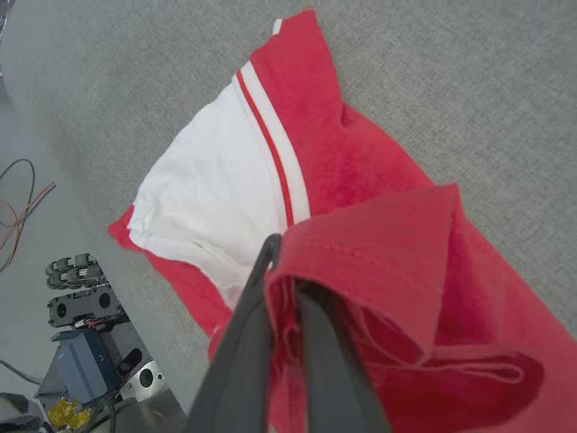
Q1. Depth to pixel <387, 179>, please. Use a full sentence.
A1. Along the camera's viewing axis, pixel <387, 179> is 15.8 centimetres out.

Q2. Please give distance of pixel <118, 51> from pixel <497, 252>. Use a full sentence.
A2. The Euclidean distance from pixel <118, 51> to pixel <497, 252> measures 30.8 centimetres.

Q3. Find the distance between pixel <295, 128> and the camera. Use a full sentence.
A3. Measured from the camera, pixel <295, 128> is 17.4 centimetres away.

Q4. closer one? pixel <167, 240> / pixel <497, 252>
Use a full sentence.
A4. Of the two, pixel <167, 240> and pixel <497, 252>, the one nearest the camera is pixel <497, 252>.

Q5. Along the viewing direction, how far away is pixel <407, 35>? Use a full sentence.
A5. Measured from the camera, pixel <407, 35> is 16.5 centimetres away.

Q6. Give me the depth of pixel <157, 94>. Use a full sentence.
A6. The estimated depth of pixel <157, 94> from the camera is 22.2 centimetres.

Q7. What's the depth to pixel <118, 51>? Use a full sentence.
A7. Pixel <118, 51> has a depth from the camera of 24.2 centimetres.

